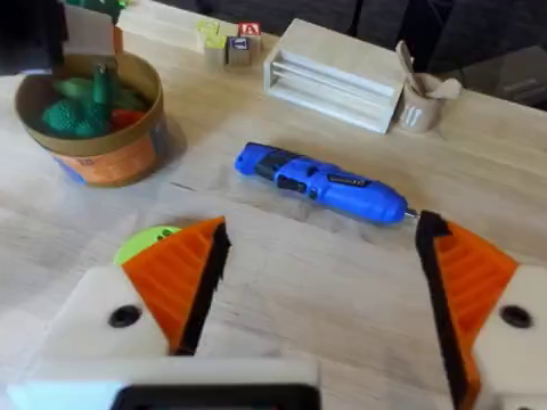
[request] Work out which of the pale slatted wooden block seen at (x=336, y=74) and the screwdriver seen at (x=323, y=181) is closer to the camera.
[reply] Looks like the screwdriver.
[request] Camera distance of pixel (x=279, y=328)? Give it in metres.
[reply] Maybe 0.429 metres.
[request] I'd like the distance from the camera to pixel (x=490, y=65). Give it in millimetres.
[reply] Close to 1593 millimetres.
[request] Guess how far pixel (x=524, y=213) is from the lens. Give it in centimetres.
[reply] I'd estimate 50.3 centimetres.
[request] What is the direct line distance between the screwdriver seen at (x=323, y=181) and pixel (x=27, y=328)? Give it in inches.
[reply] They're about 12.9 inches apart.
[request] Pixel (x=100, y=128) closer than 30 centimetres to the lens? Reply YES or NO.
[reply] NO
